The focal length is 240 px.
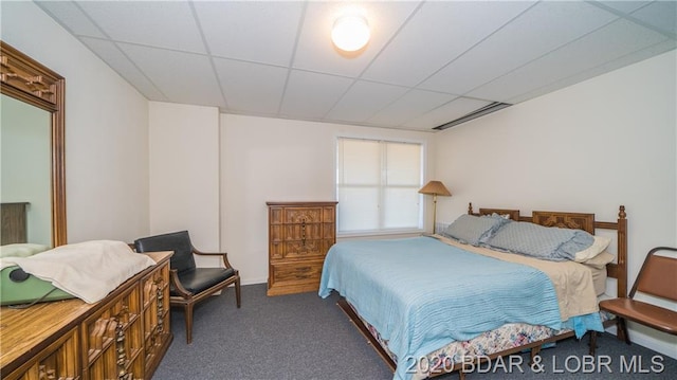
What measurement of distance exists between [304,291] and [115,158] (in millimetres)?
2553

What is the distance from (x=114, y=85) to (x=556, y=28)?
11.7ft

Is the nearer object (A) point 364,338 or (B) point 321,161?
(A) point 364,338

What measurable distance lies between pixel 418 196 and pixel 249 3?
3.83 meters

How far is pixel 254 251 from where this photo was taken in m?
3.59

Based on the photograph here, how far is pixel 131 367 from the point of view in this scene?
4.98ft

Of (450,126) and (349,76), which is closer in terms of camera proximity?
(349,76)

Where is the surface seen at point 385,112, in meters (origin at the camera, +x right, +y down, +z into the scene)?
(0.65, -1.06, 3.34)

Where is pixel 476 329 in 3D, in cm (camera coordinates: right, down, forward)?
(93, 94, 163)

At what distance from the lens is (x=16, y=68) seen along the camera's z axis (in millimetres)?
1290

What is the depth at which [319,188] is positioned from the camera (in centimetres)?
385

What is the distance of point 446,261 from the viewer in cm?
221

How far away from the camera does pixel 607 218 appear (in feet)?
7.58

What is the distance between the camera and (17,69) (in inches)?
51.0

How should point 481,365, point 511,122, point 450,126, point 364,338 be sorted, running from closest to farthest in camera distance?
point 481,365
point 364,338
point 511,122
point 450,126

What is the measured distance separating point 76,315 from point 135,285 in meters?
0.53

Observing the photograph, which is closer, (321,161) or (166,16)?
(166,16)

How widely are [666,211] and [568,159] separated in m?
0.81

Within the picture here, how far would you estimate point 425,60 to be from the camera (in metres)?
2.01

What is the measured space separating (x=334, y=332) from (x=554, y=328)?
5.86ft

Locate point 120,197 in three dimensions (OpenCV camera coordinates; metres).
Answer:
(-2.12, 0.07, 2.35)

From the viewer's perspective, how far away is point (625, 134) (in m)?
2.18

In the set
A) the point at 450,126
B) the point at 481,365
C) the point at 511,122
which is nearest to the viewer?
the point at 481,365
